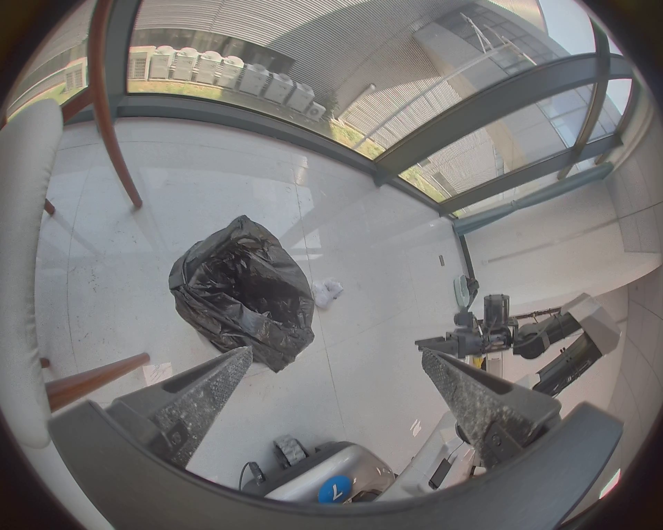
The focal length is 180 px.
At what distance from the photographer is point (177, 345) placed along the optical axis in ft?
1.175

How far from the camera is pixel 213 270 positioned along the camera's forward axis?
26.3cm

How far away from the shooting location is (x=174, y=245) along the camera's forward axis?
0.416 m

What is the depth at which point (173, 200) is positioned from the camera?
43.4 cm

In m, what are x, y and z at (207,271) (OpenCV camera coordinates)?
(-0.197, 0.010, 0.250)

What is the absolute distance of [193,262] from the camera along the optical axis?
9.02 inches

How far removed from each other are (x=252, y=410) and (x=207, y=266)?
472mm

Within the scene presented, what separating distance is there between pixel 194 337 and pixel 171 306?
106mm

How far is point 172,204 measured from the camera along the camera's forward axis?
429 mm

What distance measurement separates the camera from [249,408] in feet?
1.372

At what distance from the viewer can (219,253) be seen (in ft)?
0.859

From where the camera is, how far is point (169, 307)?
371 mm

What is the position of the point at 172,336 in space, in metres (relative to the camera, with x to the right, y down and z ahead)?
(-0.421, 0.190, 0.355)

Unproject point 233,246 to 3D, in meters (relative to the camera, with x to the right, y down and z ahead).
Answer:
(-0.165, -0.030, 0.279)
